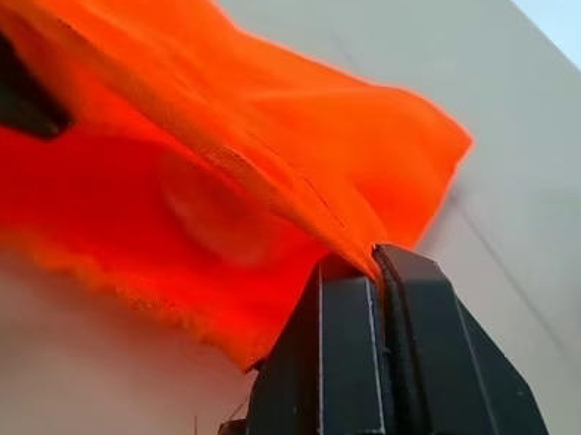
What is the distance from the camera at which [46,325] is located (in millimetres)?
128

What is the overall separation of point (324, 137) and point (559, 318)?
128mm

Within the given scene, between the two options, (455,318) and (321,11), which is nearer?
(455,318)

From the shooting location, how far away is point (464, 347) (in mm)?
65

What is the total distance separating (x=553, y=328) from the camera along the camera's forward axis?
0.236m

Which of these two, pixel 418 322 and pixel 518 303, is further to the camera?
pixel 518 303

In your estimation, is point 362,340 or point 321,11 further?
point 321,11

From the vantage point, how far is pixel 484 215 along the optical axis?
10.92 inches

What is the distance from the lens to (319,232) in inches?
3.14

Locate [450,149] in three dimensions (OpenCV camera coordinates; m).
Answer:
(0.071, -0.030, 0.258)

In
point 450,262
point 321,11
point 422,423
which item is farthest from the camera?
point 321,11

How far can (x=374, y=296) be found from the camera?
73mm

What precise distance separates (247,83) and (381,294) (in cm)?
17.5

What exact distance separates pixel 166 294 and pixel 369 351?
84 mm

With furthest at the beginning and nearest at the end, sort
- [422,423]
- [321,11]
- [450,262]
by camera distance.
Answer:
1. [321,11]
2. [450,262]
3. [422,423]

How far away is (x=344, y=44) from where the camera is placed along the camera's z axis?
345 millimetres

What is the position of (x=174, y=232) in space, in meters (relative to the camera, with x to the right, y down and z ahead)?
(-0.030, 0.004, 0.151)

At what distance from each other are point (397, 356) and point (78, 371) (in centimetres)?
8.5

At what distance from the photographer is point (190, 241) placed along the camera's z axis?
5.95 inches

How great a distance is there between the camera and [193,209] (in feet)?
0.511

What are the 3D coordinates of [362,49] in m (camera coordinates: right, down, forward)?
(0.044, -0.101, 0.353)

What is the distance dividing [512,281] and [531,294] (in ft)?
0.033

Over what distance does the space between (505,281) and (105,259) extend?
6.81 inches
